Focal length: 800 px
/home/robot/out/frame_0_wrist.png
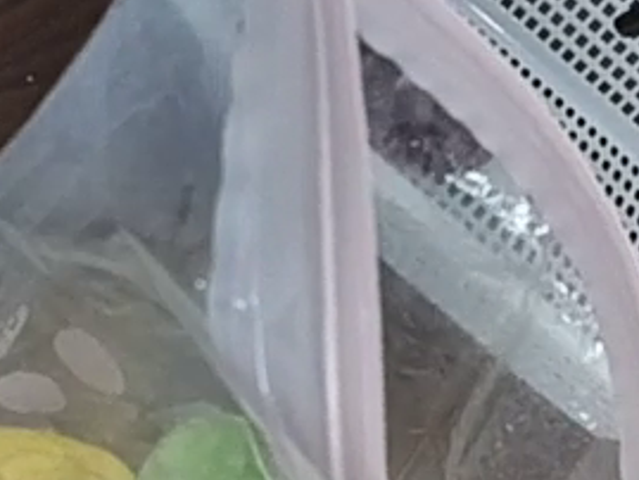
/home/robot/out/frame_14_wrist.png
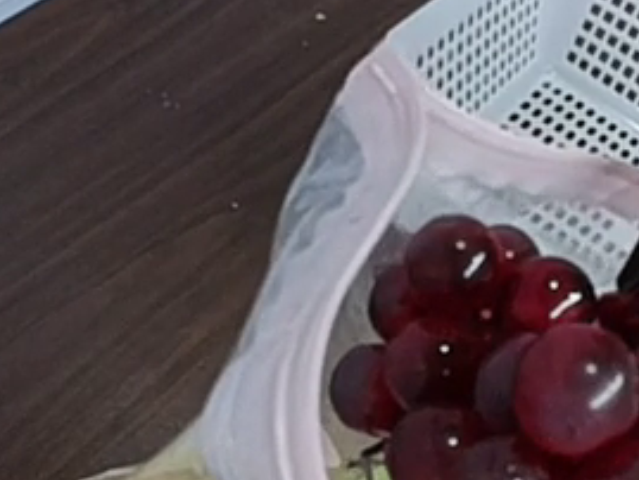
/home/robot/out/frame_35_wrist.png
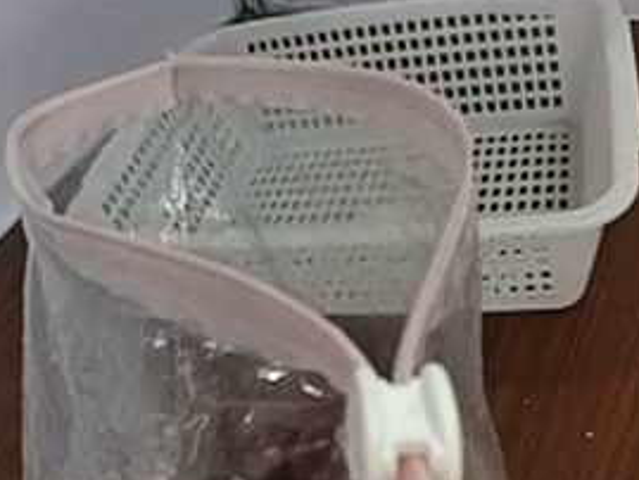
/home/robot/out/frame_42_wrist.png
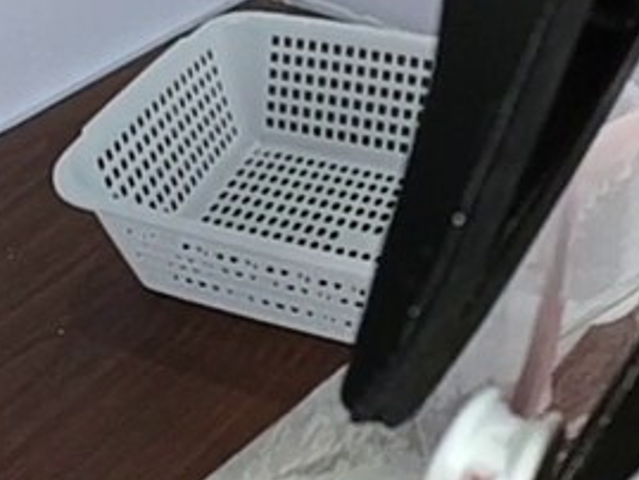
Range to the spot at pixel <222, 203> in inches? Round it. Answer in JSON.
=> {"value_in": 24}
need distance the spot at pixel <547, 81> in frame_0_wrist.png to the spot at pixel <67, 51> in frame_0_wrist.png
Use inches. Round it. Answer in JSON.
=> {"value_in": 12}
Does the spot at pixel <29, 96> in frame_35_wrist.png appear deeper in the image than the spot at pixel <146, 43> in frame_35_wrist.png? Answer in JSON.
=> {"value": false}
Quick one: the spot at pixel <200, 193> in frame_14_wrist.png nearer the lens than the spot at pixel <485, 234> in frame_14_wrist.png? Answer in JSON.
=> {"value": false}
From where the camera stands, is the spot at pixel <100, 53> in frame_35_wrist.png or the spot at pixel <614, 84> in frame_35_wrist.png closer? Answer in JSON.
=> {"value": "spot at pixel <614, 84> in frame_35_wrist.png"}
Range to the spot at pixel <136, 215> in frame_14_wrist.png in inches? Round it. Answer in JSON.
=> {"value_in": 18}
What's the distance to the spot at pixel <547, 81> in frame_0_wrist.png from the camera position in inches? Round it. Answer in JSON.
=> {"value_in": 19}
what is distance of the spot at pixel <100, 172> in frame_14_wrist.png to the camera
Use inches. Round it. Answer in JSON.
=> {"value_in": 19}
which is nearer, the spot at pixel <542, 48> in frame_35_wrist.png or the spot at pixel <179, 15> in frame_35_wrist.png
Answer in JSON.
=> {"value": "spot at pixel <542, 48> in frame_35_wrist.png"}
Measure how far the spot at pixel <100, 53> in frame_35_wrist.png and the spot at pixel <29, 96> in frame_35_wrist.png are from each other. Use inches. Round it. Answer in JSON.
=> {"value_in": 4}
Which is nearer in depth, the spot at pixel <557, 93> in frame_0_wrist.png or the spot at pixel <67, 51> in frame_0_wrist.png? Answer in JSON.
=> {"value": "spot at pixel <67, 51> in frame_0_wrist.png"}
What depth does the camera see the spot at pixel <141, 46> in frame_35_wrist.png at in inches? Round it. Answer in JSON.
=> {"value_in": 34}
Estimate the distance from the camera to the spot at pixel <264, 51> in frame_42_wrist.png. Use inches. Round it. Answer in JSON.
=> {"value_in": 25}
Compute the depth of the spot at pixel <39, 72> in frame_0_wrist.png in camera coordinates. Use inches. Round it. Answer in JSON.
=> {"value_in": 15}
